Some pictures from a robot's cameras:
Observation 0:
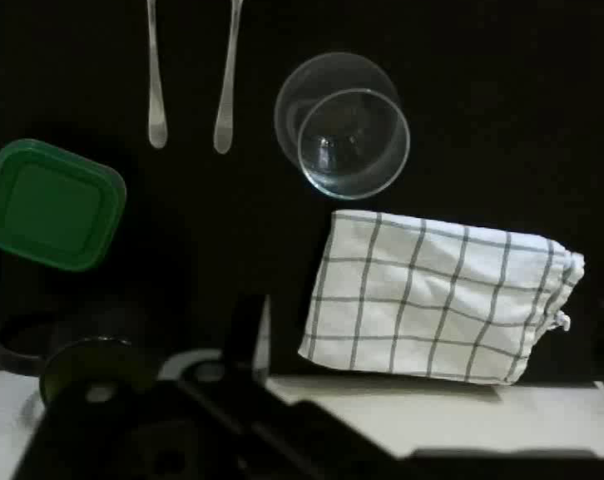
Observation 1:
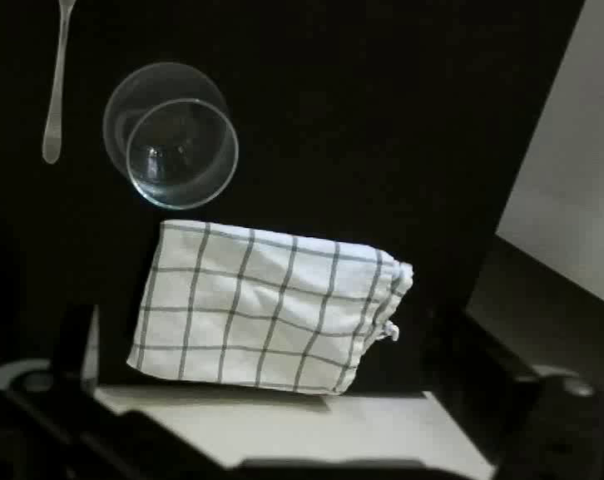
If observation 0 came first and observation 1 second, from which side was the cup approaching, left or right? right
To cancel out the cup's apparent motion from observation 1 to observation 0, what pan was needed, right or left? right
